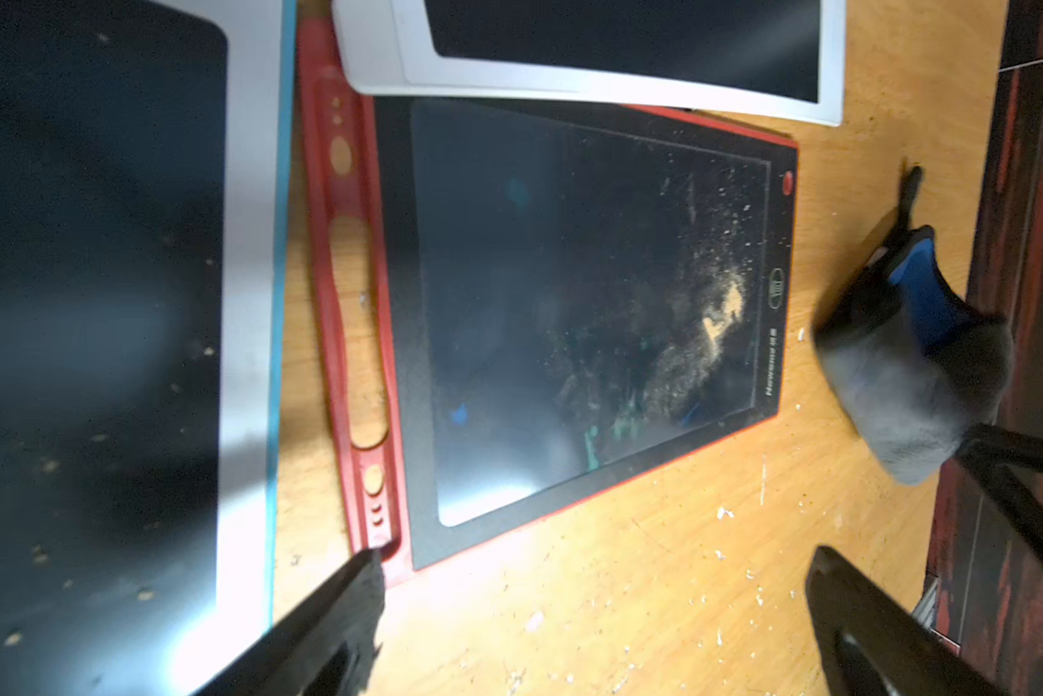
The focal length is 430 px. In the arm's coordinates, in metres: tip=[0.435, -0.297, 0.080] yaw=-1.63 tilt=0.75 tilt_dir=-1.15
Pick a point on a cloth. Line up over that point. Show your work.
Cloth: pixel (920, 387)
Going straight down, the gripper lands at: (469, 465)
Offset right in the picture ≈ 0.270 m
Offset up in the picture ≈ -0.013 m (measured parallel to the ground, though from here the point appears above the landing spot)
Picture right, in the arm's axes = (cos(yaw), sin(yaw)) = (cos(-1.63), sin(-1.63)) = (-0.059, -0.998)
Picture up, in the arm's axes = (-sin(yaw), cos(yaw)) = (0.998, -0.059)
Move = offset right · picture right + offset up · picture up = 0.270 · (-0.059, -0.998) + (-0.013) · (0.998, -0.059) = (-0.029, -0.269) m
Goal = tip + move = (0.435, -0.297) + (-0.029, -0.269) = (0.406, -0.566) m
Distance to move = √((-0.029)² + (-0.269)²) = 0.271 m
Already lined up (within 0.02 m)? 0.271 ≥ 0.02, so no
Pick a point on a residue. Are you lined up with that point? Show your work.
Residue: pixel (714, 315)
Going straight down, the gripper lands at: (469, 465)
Offset right in the picture ≈ 0.126 m
Offset up in the picture ≈ 0.036 m
Picture right, in the arm's axes = (cos(yaw), sin(yaw)) = (cos(-1.63), sin(-1.63)) = (-0.059, -0.998)
Picture up, in the arm's axes = (-sin(yaw), cos(yaw)) = (0.998, -0.059)
Move = offset right · picture right + offset up · picture up = 0.126 · (-0.059, -0.998) + 0.036 · (0.998, -0.059) = (0.028, -0.128) m
Goal = tip + move = (0.435, -0.297) + (0.028, -0.128) = (0.463, -0.425) m
Distance to move = √(0.028² + (-0.128)²) = 0.131 m
Lined up (within 0.02 m)? 0.131 ≥ 0.02, so no
